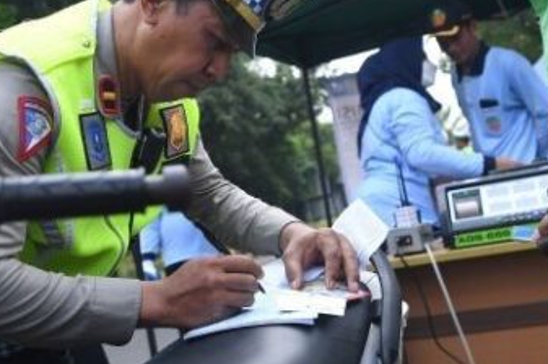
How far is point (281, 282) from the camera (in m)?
2.232
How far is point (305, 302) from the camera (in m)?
2.010
